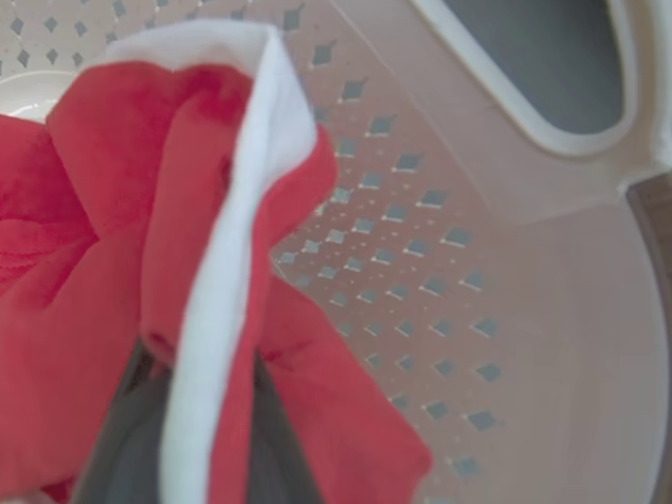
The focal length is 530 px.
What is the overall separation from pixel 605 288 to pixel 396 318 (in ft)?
0.204

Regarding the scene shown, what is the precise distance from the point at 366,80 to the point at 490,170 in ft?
0.128

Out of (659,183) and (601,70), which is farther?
(601,70)

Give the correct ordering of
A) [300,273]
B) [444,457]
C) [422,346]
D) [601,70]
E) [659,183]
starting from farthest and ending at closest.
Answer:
[601,70]
[300,273]
[422,346]
[444,457]
[659,183]

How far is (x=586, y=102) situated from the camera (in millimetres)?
356

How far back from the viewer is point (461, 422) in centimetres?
15.0

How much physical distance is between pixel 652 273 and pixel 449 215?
0.047 m

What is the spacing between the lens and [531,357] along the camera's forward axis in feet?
0.463

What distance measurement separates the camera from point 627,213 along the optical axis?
4.95 inches

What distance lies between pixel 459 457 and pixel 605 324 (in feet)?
0.156

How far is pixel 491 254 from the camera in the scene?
14.8 centimetres

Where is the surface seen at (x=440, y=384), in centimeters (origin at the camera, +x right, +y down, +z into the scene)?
(2.9, 3.8, 16.0)

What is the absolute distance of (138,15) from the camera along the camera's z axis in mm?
164

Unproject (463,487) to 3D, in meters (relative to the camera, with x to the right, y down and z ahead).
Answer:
(0.031, 0.059, 0.138)

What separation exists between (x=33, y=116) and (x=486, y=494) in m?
0.206

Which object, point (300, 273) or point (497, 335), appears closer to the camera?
point (497, 335)

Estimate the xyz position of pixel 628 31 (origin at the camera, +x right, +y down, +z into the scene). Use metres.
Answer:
(0.051, -0.039, 0.107)

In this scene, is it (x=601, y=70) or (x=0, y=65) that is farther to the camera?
(x=601, y=70)

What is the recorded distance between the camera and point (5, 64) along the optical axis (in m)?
0.176

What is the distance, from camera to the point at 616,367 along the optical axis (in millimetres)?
127

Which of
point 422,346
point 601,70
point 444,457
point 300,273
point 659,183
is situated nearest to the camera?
point 659,183

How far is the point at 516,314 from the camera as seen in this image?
0.145m

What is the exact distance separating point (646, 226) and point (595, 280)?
1.6 cm
